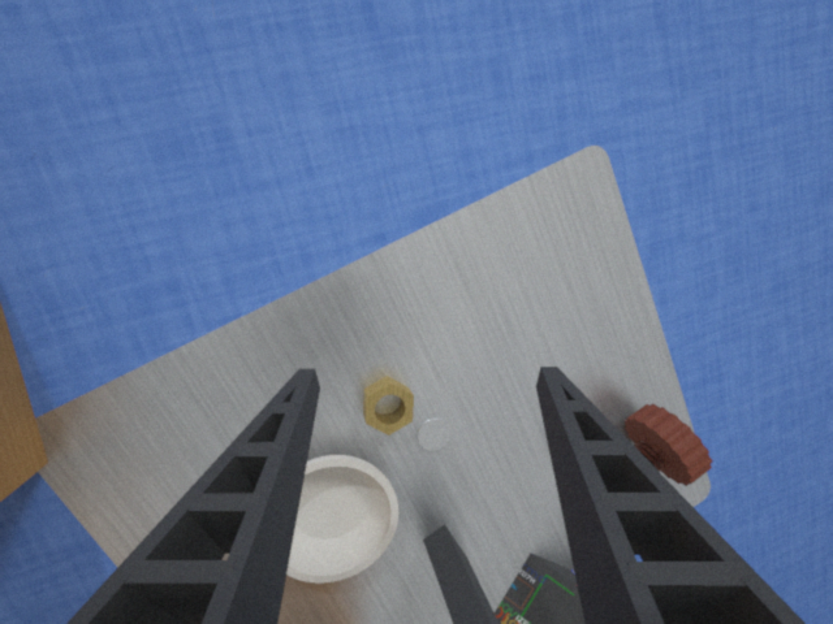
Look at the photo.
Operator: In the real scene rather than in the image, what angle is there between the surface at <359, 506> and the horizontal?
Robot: 0 degrees
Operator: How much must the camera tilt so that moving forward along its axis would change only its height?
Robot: 17 degrees
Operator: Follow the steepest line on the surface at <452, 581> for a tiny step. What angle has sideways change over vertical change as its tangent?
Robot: 0 degrees
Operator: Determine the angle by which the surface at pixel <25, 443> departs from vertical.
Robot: 0 degrees
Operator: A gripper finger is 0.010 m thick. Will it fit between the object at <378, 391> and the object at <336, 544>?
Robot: yes
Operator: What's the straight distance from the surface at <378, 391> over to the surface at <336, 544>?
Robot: 0.096 m
